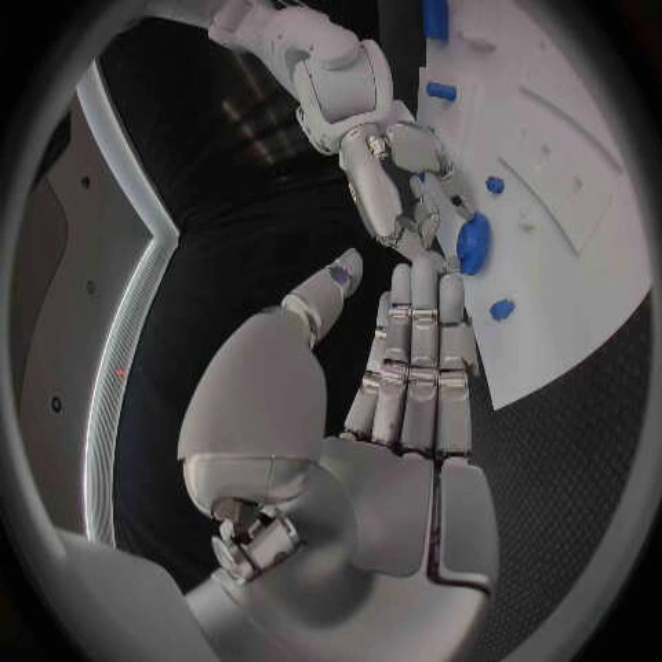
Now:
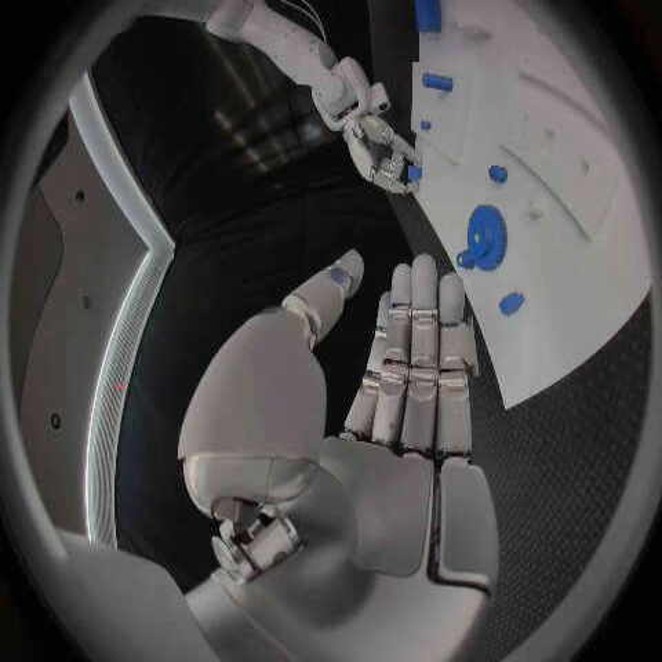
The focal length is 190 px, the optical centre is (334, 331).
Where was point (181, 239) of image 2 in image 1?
[185, 227]
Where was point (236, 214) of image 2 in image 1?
[241, 205]
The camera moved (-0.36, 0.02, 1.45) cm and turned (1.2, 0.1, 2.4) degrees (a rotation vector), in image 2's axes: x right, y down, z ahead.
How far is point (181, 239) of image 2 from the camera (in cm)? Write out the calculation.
In image 1: (185, 227)
Lens distortion: too large to triangulate
Estimated depth ≈ 148.5 cm
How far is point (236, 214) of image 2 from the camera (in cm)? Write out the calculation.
In image 1: (241, 205)
Lens distortion: too large to triangulate
Estimated depth ≈ 142.3 cm
